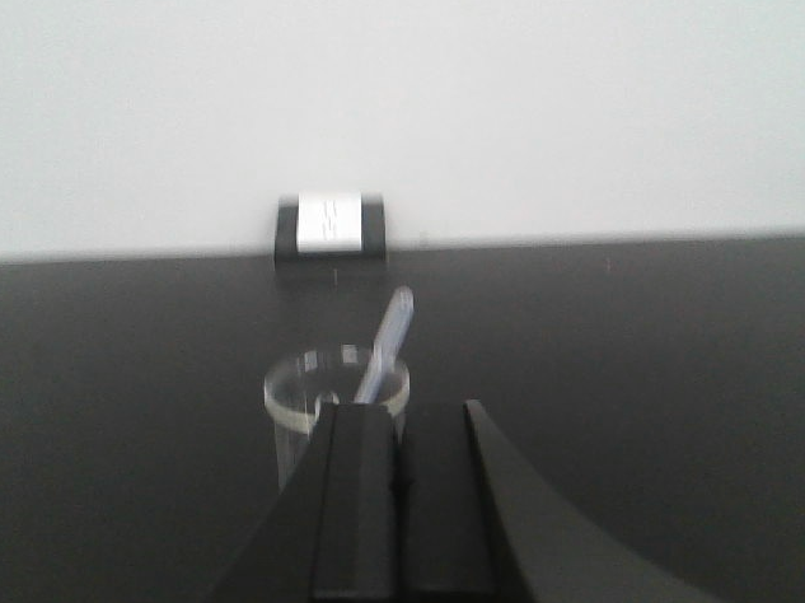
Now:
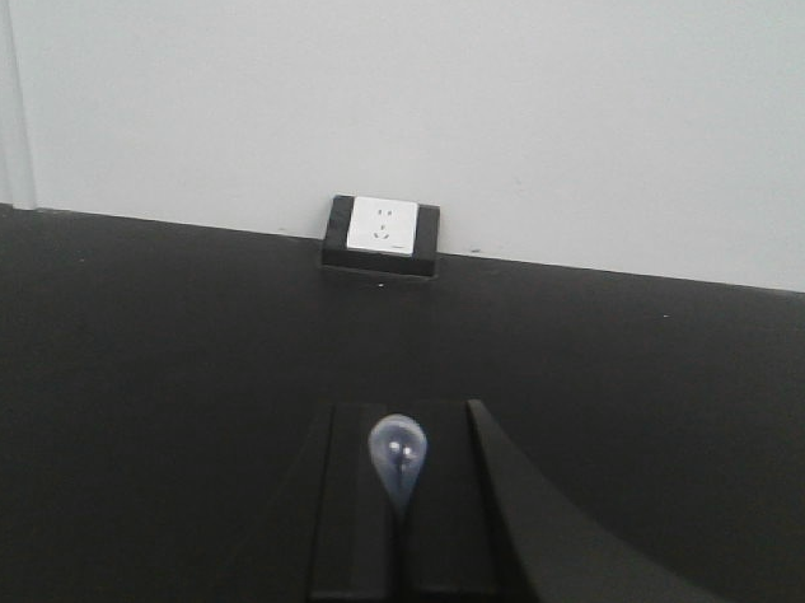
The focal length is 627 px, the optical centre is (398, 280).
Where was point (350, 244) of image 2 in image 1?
[300, 243]
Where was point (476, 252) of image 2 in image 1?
[423, 235]
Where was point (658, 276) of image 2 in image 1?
[596, 235]
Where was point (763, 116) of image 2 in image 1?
[664, 70]
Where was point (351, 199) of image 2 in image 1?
[296, 196]
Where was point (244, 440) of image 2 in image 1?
[211, 403]
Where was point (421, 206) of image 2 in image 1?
[364, 194]
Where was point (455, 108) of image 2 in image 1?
[382, 100]
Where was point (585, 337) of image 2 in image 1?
[532, 287]
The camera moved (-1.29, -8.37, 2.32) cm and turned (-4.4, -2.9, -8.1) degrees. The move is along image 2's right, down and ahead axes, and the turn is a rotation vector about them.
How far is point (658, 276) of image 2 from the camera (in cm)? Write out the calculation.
Same point in image 1: (596, 235)
Lens distortion: small
Without the rotation = (596, 235) rotated by (4.4, 2.9, 8.1) degrees = (641, 217)
Shift in y = 217 - 276 = -59 px
Pixels from centre = 217 - 280 = -63 px
Depth = (focal length × move down - pixels from centre × move ahead) / shift = (627 × (-8.37) - (-63) × 2.32) / (-59) = (-5247.99 - (-146.16)) / (-59) = -5101.83 / (-59) = 86.5 cm
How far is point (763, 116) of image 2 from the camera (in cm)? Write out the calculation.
Same point in image 1: (664, 70)
Lens distortion: small
Without the rotation = (664, 70) rotated by (4.4, 2.9, 8.1) degrees = (742, 54)
Shift in y = 54 - 116 = -62 px
Pixels from centre = 54 - 280 = -226 px
Depth = (focal length × move down - pixels from centre × move ahead) / shift = (627 × (-8.37) - (-226) × 2.32) / (-62) = (-5247.99 - (-524.32)) / (-62) = -4723.67 / (-62) = 76.2 cm
